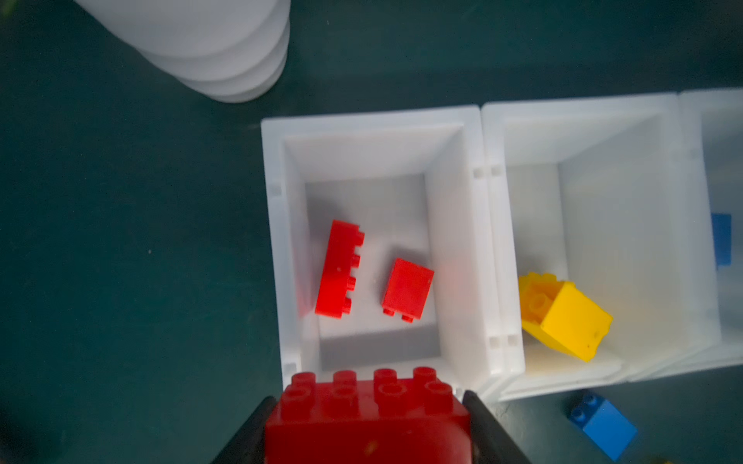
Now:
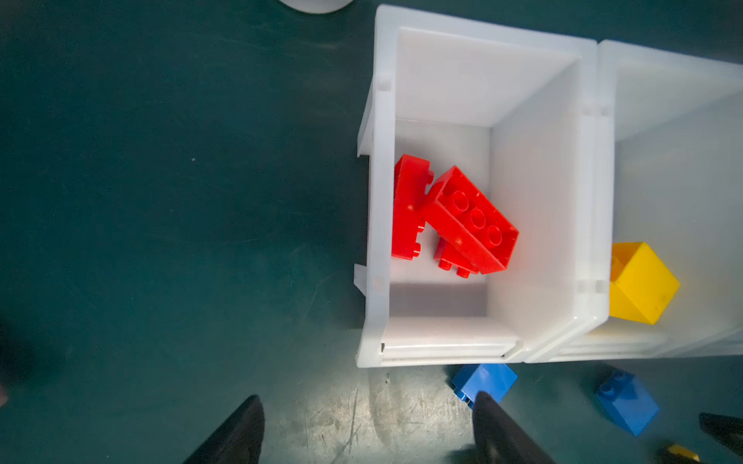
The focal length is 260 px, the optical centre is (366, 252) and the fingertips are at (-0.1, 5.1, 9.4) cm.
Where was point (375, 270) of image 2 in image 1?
[285, 358]
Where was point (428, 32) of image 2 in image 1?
[310, 135]
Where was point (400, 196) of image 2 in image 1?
[329, 260]
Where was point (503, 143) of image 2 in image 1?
[431, 189]
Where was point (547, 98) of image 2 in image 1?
[450, 157]
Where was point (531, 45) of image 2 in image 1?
[413, 124]
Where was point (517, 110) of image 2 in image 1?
[435, 162]
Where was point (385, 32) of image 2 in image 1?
[270, 144]
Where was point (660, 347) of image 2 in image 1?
[619, 373]
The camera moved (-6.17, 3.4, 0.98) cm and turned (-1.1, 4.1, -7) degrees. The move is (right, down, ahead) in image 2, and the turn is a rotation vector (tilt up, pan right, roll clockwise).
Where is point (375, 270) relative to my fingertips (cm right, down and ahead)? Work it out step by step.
Same point in image 1: (285, 358)
Lens distortion: small
With the camera's turn undone = (285, 358) rotated by (1.1, -4.1, 7) degrees = (252, 343)
Disparity in x = 252 - 375 = -123 px
Pixels from centre = 252 - 366 = -114 px
Depth = (focal length * move right - pixels from centre * move ahead) / disparity = (260 * (-6.17) - (-114) * 0.98) / (-123) = (-1604.2 - (-111.72)) / (-123) = -1492.48 / (-123) = 12.1 cm
Right of the camera = (x - centre x) * depth / focal length = (375 - 366) * 12.1 / 260 = 0.4 cm
Down from the camera = (y - centre y) * depth / focal length = (270 - 252) * 12.1 / 260 = 0.8 cm
From the fingertips = (right, down, depth) - fingertips = (0.4, 0.8, 12.1) - (-0.1, 5.1, 9.4) = (0.5, -4.3, 2.7) cm
Between the fingers? no
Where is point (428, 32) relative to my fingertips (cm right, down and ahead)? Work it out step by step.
Same point in image 1: (310, 135)
Lens distortion: small
With the camera's turn undone = (310, 135) rotated by (1.1, -4.1, 7) degrees = (305, 120)
Disparity in x = 305 - 428 = -123 px
Pixels from centre = 305 - 366 = -61 px
Depth = (focal length * move right - pixels from centre * move ahead) / disparity = (260 * (-6.17) - (-61) * 0.98) / (-123) = (-1604.2 - (-59.78)) / (-123) = -1544.42 / (-123) = 12.6 cm
Right of the camera ≈ 3.0 cm
Down from the camera ≈ -10.0 cm
From the fingertips = (right, down, depth) - fingertips = (3.0, -10.0, 12.6) - (-0.1, 5.1, 9.4) = (3.1, -15.1, 3.2) cm
Between the fingers? no
